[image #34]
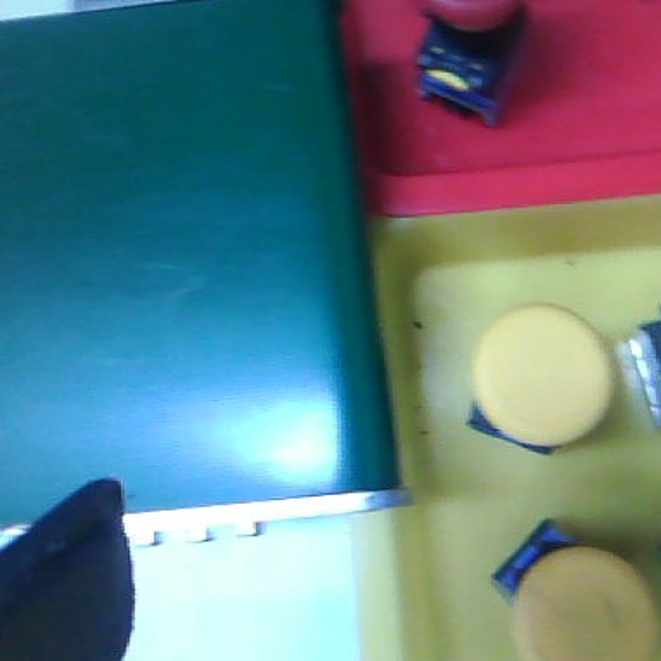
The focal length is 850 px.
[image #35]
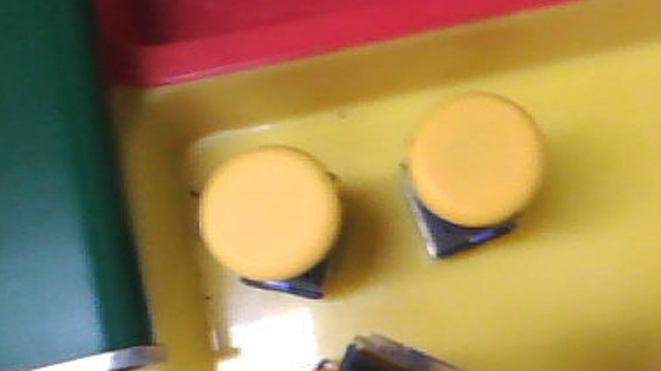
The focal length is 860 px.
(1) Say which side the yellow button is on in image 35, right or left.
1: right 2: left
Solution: 1
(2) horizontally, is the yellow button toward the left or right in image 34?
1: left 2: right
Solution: 2
